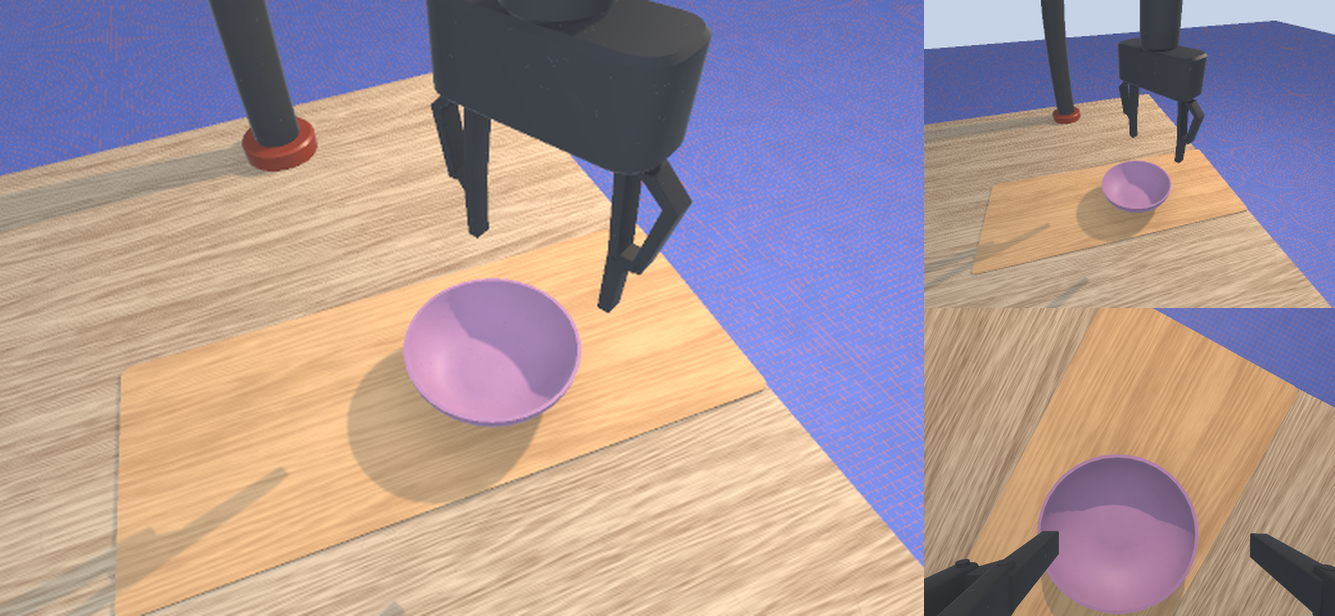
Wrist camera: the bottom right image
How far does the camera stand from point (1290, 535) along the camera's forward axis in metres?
0.277

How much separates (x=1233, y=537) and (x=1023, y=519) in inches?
8.90

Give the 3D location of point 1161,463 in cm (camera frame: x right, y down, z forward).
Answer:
(3.4, 0.2, 27.3)

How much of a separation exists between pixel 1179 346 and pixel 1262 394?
101 millimetres

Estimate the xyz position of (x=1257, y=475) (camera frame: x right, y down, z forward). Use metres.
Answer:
(0.137, 0.015, 0.275)

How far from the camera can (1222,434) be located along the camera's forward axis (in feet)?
0.891

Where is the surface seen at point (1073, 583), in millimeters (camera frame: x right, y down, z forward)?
(-54, 116, 248)

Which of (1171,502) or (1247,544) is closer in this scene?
(1171,502)

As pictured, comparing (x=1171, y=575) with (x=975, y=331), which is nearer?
(x=1171, y=575)

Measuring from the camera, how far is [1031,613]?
0.280 m

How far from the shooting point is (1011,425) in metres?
0.276

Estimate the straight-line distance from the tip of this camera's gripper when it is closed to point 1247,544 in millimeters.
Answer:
182

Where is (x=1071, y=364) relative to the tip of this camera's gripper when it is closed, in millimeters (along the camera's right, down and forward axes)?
(-74, -148, 129)

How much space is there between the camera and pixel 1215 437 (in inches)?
10.70

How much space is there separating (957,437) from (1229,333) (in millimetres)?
883

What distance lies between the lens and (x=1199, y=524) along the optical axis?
0.902 feet

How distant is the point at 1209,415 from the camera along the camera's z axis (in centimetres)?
27.1

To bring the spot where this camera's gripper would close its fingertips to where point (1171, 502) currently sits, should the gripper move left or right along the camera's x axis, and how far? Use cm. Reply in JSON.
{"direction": "right", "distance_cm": 2.9}

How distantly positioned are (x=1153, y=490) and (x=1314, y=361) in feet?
3.031

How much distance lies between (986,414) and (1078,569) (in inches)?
7.48

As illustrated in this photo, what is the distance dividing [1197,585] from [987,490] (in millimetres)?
249

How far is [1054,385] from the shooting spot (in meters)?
0.274

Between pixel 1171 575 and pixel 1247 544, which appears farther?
pixel 1247 544

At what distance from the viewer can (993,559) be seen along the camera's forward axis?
278 mm

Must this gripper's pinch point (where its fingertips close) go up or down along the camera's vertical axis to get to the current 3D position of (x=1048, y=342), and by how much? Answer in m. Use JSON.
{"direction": "up", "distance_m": 0.172}
